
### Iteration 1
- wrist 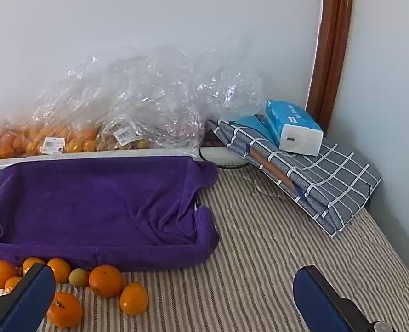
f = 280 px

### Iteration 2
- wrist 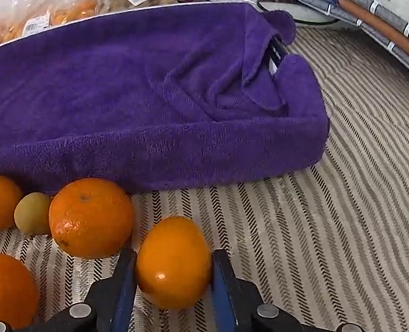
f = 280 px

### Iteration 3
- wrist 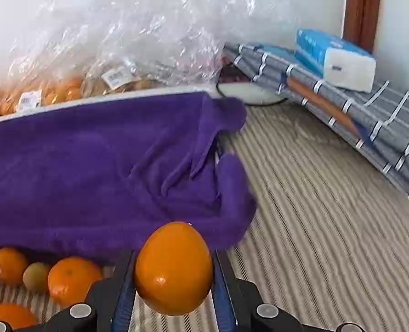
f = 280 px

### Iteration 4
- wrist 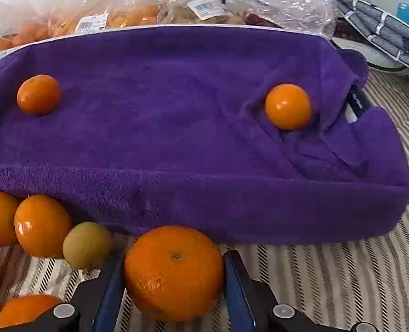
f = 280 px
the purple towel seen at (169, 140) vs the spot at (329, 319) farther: The purple towel seen at (169, 140)
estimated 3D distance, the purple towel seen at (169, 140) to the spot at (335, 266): 129 mm
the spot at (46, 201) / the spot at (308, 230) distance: 129 mm
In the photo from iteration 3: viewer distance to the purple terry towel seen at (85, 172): 288 mm
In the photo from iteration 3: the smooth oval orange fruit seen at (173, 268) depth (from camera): 95 mm
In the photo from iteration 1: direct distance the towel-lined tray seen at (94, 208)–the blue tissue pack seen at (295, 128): 387 mm
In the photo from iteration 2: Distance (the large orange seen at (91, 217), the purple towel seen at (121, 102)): 115 mm
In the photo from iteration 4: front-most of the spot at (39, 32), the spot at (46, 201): The spot at (46, 201)
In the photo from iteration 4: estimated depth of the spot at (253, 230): 130 mm
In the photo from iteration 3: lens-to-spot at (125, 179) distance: 271 mm
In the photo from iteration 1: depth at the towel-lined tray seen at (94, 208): 419 mm
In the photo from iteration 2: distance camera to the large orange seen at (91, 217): 116 mm
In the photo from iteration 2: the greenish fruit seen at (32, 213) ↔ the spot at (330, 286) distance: 156 mm
